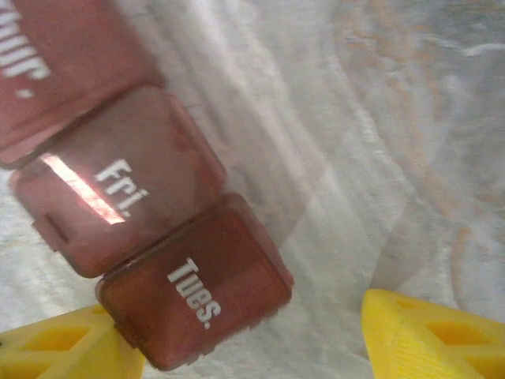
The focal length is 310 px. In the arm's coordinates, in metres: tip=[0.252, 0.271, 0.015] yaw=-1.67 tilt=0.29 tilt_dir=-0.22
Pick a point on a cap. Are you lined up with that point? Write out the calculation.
Cap: at (72, 54)
Going straight down, the gripper lands at: (256, 304)
Gap right in the image ≈ -0.035 m
Gap up in the image ≈ 0.066 m
Image right, in the arm's axes = (cos(yaw), sin(yaw)) = (cos(-1.67), sin(-1.67)) = (-0.099, -0.995)
Image up, in the arm's axes = (-sin(yaw), cos(yaw)) = (0.995, -0.099)
Move = gap right · image right + gap up · image up = -0.035 · (-0.099, -0.995) + 0.066 · (0.995, -0.099) = (0.069, 0.028) m
Target = tip + move = (0.252, 0.271) + (0.069, 0.028) = (0.321, 0.299) m
Length of the move = √(0.069² + 0.028²) = 0.074 m
Lined up (within 0.02 m)? 0.074 ≥ 0.02, so no
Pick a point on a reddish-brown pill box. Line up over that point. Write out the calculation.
Reddish-brown pill box: at (207, 283)
Going straight down, the gripper lands at: (256, 304)
Gap right in the image ≈ -0.012 m
Gap up in the image ≈ 0.018 m
Image right, in the arm's axes = (cos(yaw), sin(yaw)) = (cos(-1.67), sin(-1.67)) = (-0.099, -0.995)
Image up, in the arm's axes = (-sin(yaw), cos(yaw)) = (0.995, -0.099)
Move = gap right · image right + gap up · image up = -0.012 · (-0.099, -0.995) + 0.018 · (0.995, -0.099) = (0.019, 0.010) m
Target = tip + move = (0.252, 0.271) + (0.019, 0.010) = (0.271, 0.281) m
Length of the move = √(0.019² + 0.010²) = 0.021 m
Lined up before the move (within 0.02 m)? 0.021 ≥ 0.02, so no
